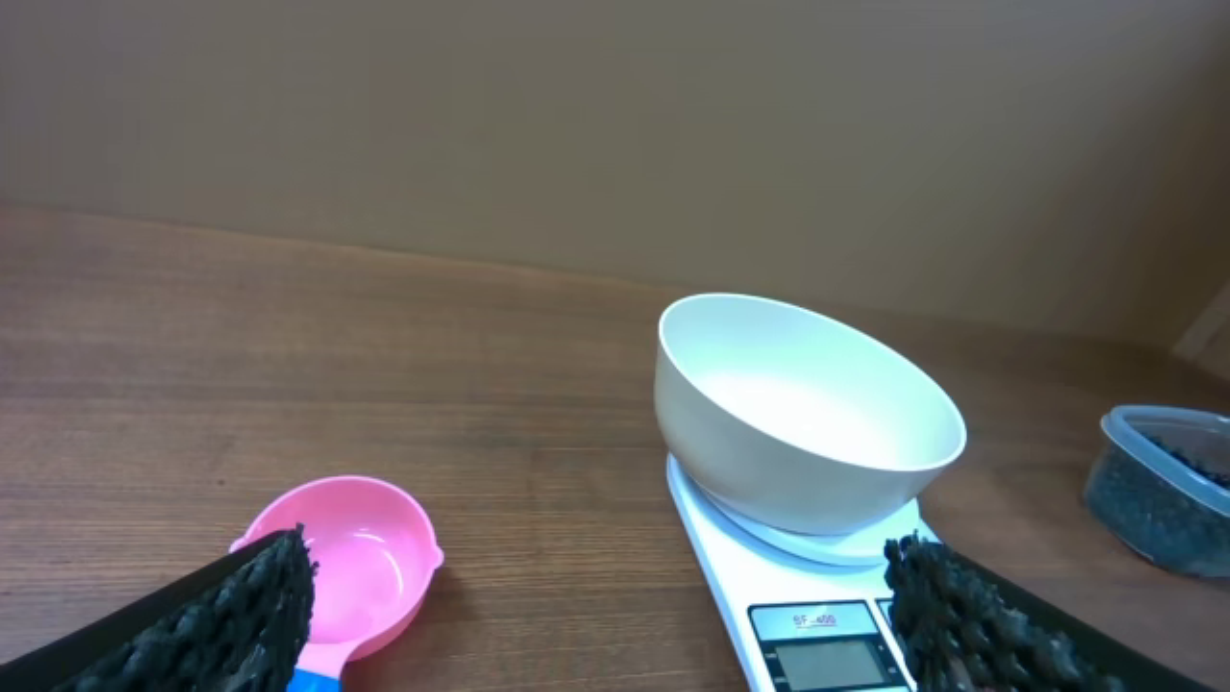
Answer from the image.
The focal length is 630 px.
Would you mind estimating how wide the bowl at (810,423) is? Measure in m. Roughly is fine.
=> about 0.14 m
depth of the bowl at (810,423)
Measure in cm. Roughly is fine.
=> about 40 cm
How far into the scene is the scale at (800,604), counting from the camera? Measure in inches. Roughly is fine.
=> about 12 in
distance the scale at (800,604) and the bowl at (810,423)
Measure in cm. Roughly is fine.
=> about 14 cm
